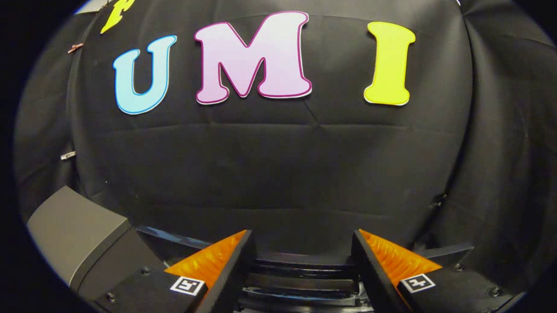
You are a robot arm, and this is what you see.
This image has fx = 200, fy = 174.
(1) Please tell me the depth of pixel 374,43 as seen from the camera. Answer in a sentence.
Solution: Seen from the camera, pixel 374,43 lies at a depth of 0.458m.
(2) Give me the depth of pixel 234,230. Answer in a sentence.
Solution: Seen from the camera, pixel 234,230 lies at a depth of 0.722m.
(3) Pixel 421,84 or pixel 431,195, which one's closer? Answer in a sentence.
Solution: Of the two, pixel 431,195 and pixel 421,84, the one nearest the camera is pixel 421,84.
(4) I'd like the distance from the camera to pixel 348,104. Answer in a sentence.
Solution: From the lens, pixel 348,104 is about 0.537m away.
(5) Guess how far pixel 296,82 is from the lens. Answer in a sentence.
Solution: Pixel 296,82 appears at a camera distance of 0.530m.
